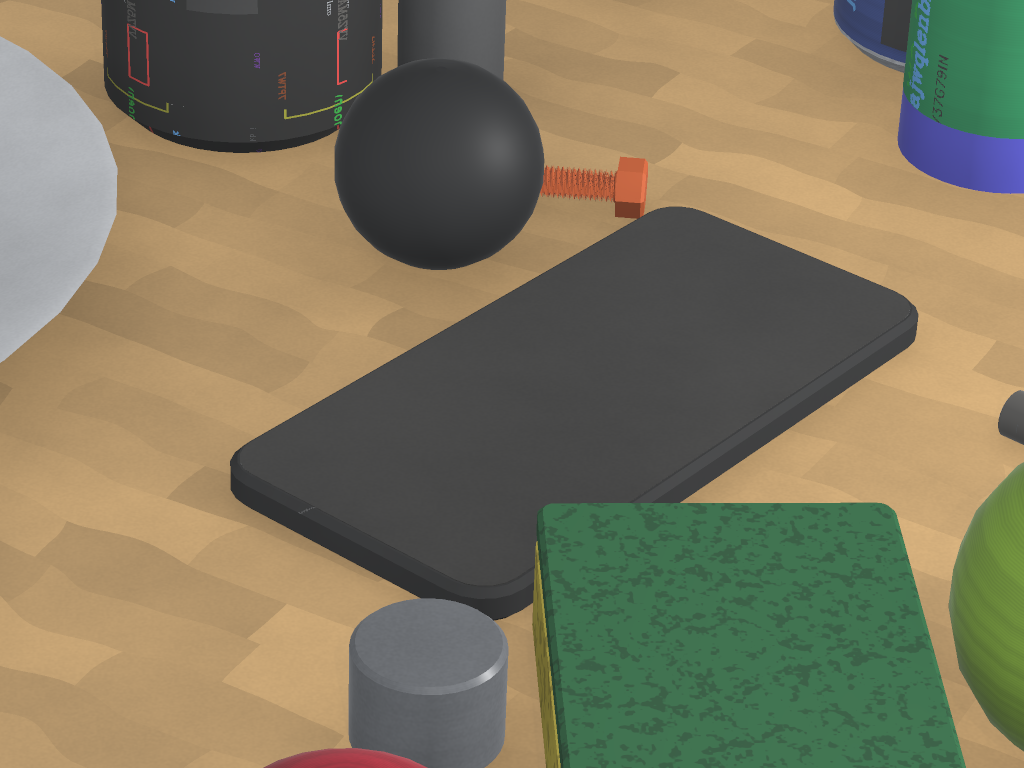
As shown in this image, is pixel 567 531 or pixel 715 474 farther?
pixel 715 474

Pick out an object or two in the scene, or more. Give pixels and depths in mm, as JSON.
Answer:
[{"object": "phone", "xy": [571, 403], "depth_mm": 669}, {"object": "ball", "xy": [439, 164], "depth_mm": 700}]

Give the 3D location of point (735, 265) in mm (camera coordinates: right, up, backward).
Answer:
(51, 27, -721)

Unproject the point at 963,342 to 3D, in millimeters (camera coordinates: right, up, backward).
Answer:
(101, 9, -712)

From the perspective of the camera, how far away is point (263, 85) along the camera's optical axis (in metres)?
0.761

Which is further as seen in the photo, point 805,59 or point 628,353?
point 805,59

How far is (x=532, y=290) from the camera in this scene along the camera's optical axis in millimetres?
708

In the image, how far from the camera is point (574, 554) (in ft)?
1.923

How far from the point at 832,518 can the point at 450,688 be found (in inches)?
3.36

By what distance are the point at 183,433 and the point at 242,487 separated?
0.032 metres

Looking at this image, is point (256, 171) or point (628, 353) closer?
point (628, 353)

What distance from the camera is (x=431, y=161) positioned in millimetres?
700

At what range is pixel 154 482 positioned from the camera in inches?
25.71

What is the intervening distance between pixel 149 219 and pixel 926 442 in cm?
19.5

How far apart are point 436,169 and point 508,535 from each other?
4.25 inches

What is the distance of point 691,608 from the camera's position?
0.573 m

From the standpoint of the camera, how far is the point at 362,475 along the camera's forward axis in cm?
64.3

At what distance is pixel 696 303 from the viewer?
70.6cm
